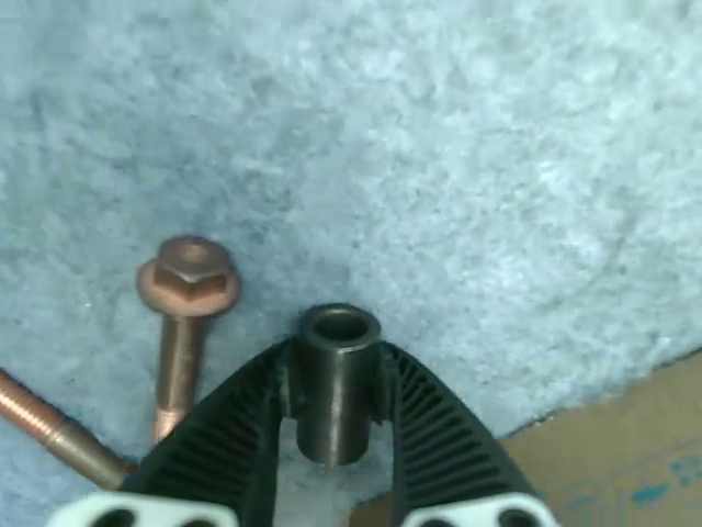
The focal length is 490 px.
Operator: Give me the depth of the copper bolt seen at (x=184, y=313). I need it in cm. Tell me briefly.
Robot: Approximately 9.9 cm.
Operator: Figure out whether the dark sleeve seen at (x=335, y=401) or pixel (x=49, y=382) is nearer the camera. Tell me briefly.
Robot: It's the dark sleeve seen at (x=335, y=401).
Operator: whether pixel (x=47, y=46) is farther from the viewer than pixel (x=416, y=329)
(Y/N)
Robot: N
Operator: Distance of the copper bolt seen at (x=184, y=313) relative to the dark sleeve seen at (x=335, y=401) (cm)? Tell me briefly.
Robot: Just about 3.6 cm.
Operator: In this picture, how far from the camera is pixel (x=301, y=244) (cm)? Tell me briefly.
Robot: Depth: 10.7 cm.
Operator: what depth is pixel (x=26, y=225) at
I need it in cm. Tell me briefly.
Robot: It's 10.9 cm away.
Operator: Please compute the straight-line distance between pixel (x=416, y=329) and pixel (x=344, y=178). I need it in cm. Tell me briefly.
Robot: Straight line: 4.0 cm.
